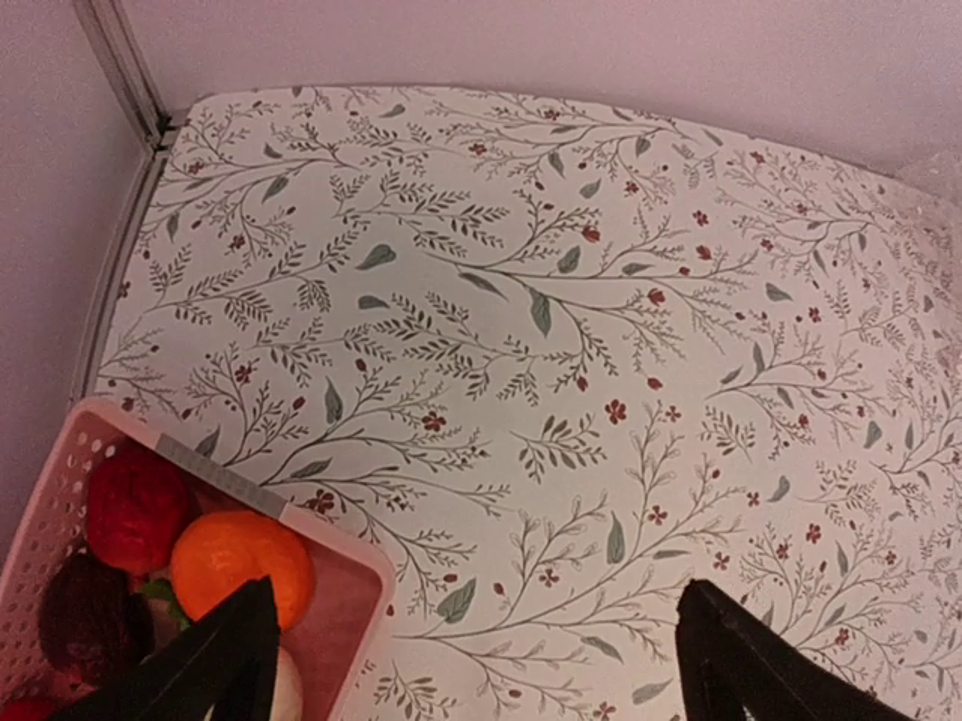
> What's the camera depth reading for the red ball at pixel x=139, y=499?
9.3 inches
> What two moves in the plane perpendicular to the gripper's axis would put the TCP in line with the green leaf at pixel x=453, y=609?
left 0.6 inches, down 7.2 inches
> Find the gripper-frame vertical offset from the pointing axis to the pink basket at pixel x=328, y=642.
down 7.6 inches
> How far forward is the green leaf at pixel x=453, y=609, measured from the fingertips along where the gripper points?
5.3 inches
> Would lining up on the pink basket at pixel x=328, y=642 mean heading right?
no
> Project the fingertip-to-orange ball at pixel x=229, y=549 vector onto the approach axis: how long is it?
4.2 inches
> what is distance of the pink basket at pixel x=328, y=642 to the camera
10.8 inches
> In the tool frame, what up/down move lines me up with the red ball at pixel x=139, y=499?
down 3.4 inches
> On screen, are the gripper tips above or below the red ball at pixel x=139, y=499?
below
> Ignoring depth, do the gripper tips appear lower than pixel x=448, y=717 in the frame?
no
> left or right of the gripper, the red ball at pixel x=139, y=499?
left
